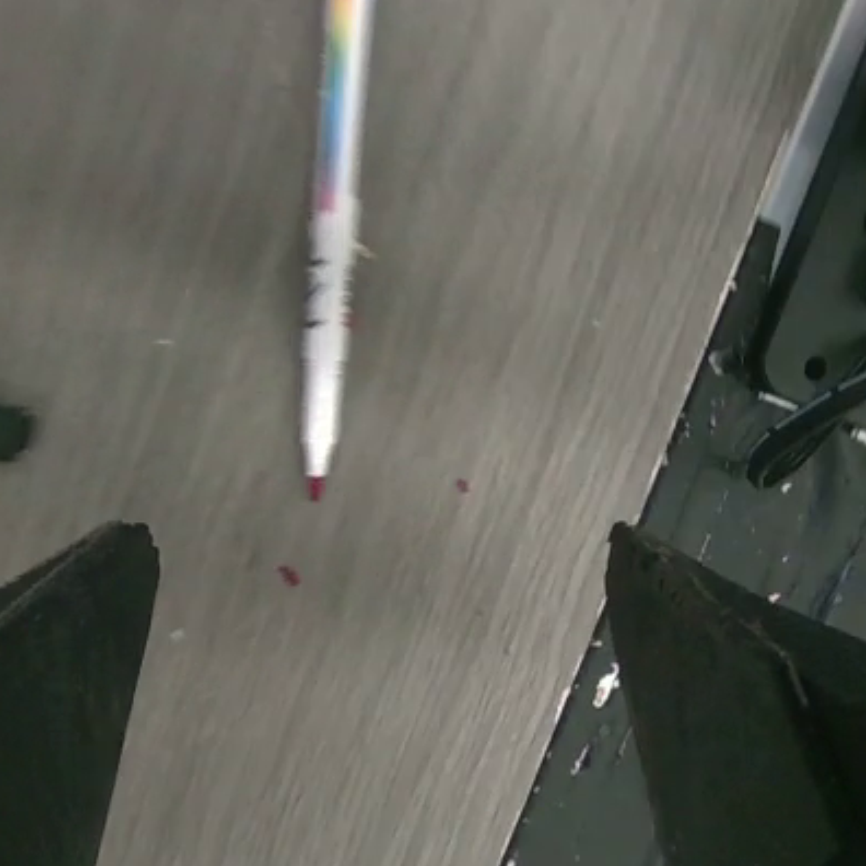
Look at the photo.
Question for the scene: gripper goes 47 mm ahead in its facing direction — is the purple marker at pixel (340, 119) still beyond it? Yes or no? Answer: Yes.
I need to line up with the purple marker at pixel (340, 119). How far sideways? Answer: 10 mm left.
